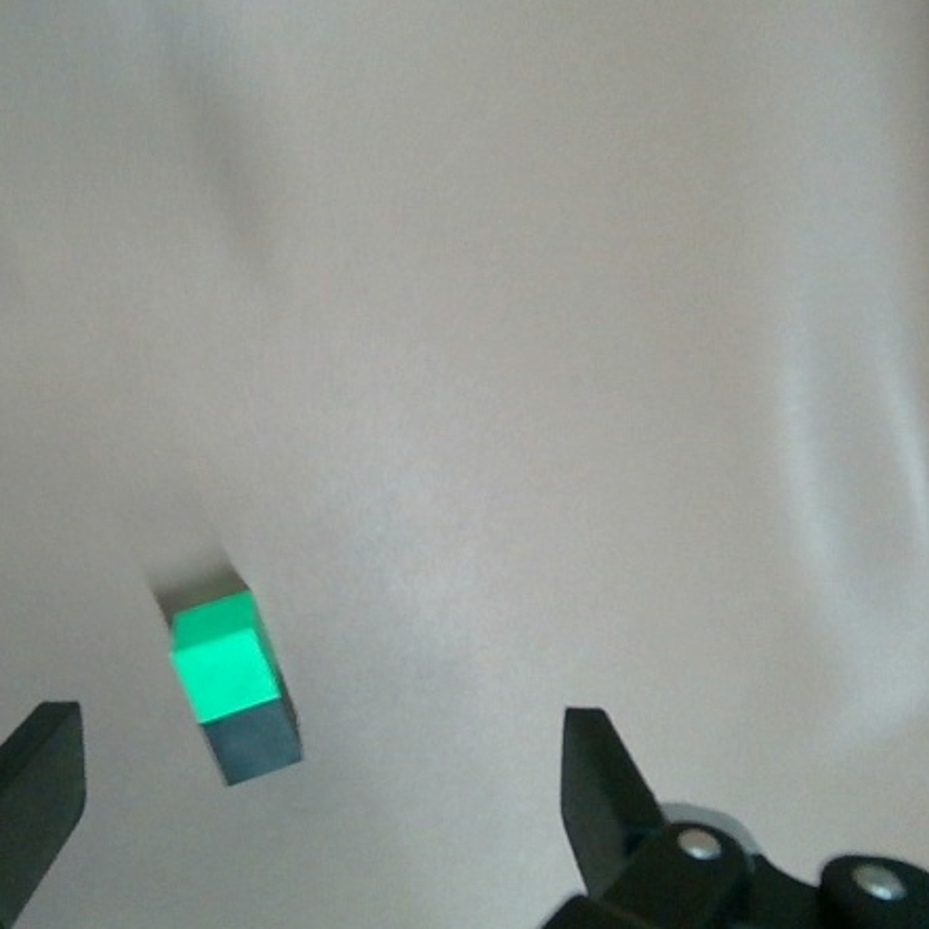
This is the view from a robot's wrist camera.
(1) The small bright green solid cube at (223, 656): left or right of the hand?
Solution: left
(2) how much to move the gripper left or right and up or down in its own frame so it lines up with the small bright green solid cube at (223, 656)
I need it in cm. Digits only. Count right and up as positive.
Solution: -5.0, -3.4
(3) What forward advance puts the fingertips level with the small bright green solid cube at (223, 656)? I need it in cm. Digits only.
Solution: 15.7
